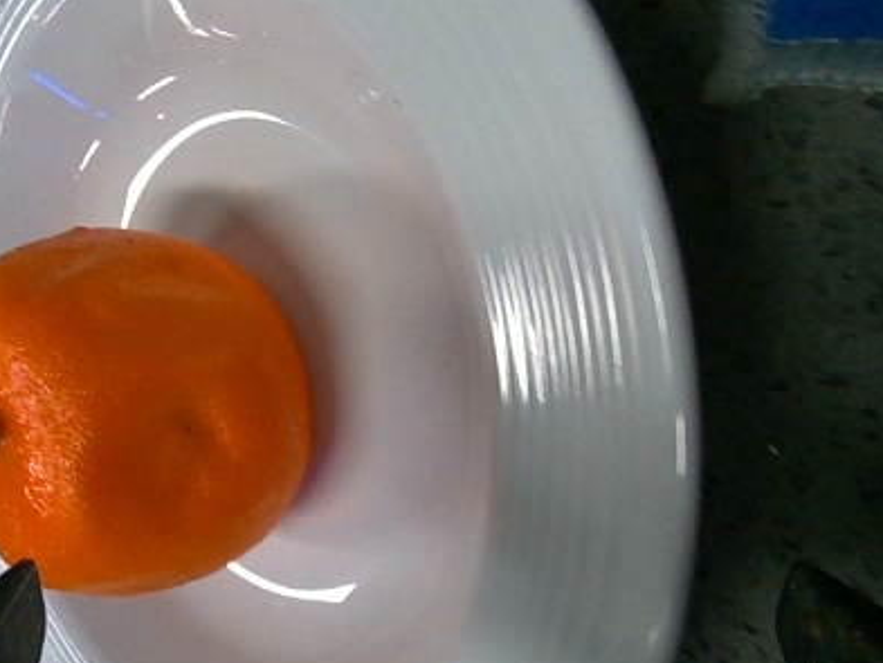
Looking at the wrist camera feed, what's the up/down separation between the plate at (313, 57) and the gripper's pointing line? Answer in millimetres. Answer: 42 mm up
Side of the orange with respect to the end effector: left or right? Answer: Left
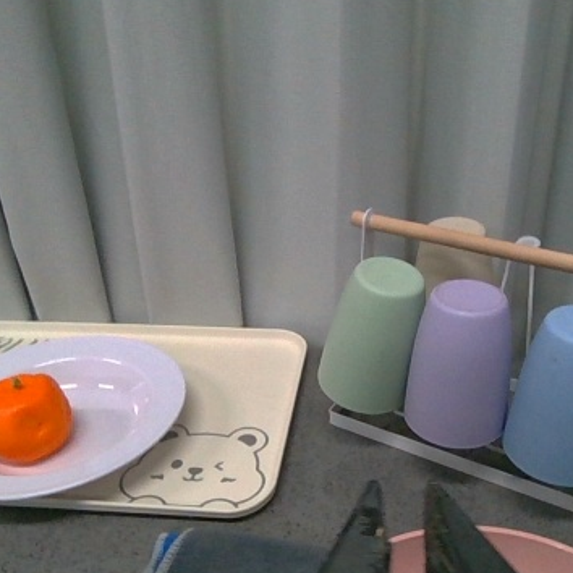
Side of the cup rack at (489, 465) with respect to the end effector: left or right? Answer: Right
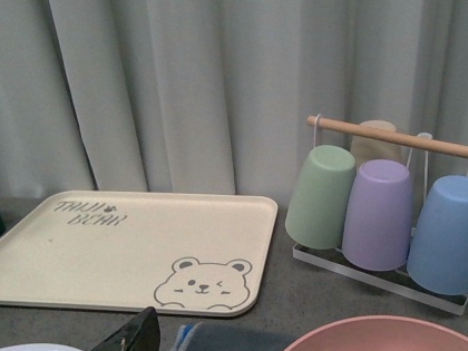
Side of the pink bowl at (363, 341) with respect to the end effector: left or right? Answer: Right
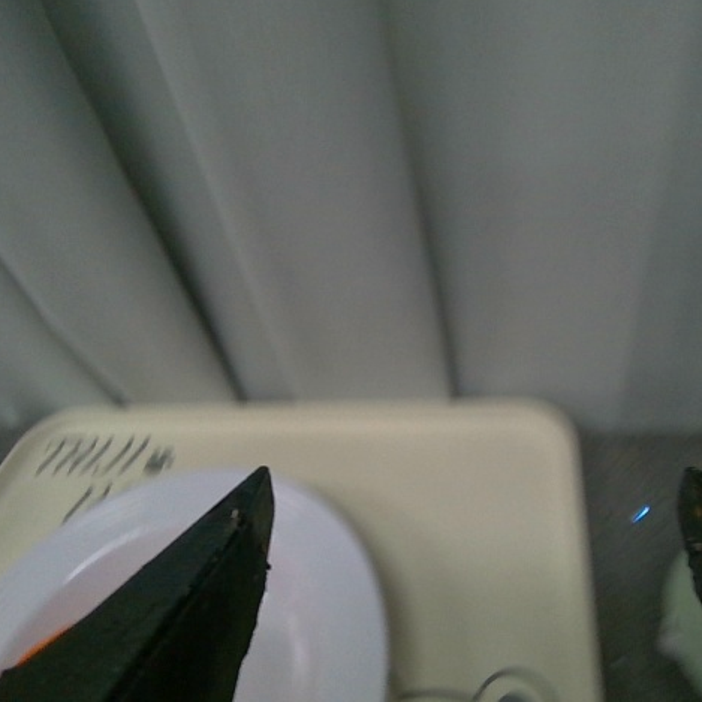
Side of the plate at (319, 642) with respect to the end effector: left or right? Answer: Left
